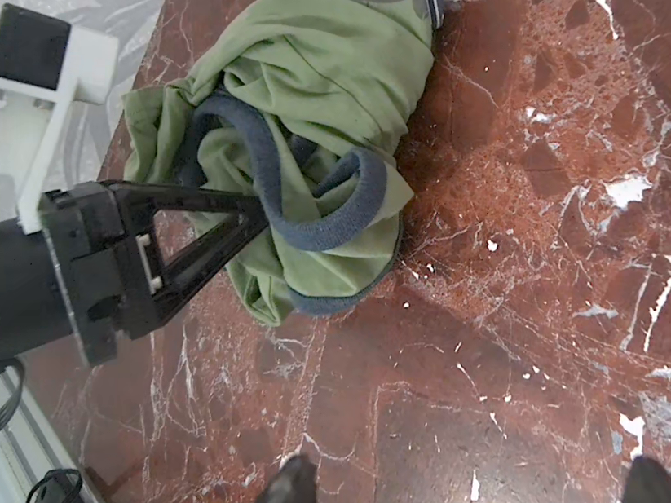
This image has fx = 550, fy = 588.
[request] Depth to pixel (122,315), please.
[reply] Around 28.6 cm
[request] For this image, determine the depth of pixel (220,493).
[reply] Around 42.4 cm
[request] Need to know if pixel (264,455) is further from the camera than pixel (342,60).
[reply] Yes
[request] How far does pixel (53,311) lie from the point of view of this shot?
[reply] Around 28.6 cm
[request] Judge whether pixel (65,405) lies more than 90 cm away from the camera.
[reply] No
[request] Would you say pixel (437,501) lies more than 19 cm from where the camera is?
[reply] Yes
